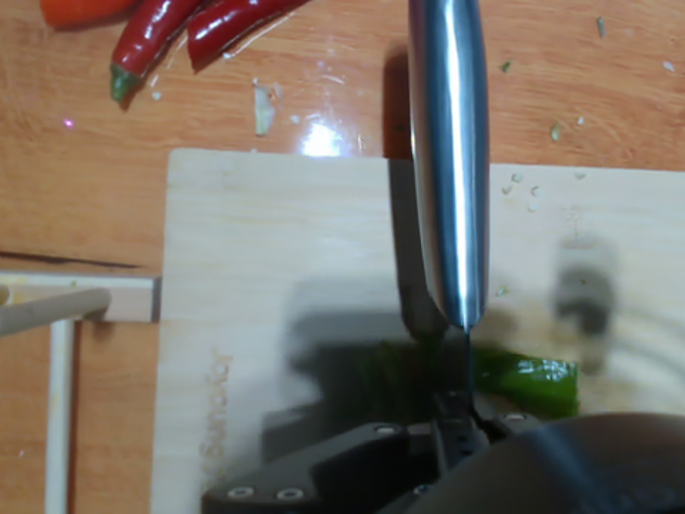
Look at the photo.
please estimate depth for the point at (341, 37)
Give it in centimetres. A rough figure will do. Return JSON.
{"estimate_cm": 30}
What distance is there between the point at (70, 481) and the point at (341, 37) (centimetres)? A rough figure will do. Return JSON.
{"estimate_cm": 23}
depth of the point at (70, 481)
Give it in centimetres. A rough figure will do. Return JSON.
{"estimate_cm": 29}
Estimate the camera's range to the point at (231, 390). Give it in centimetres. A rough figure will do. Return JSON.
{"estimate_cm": 28}
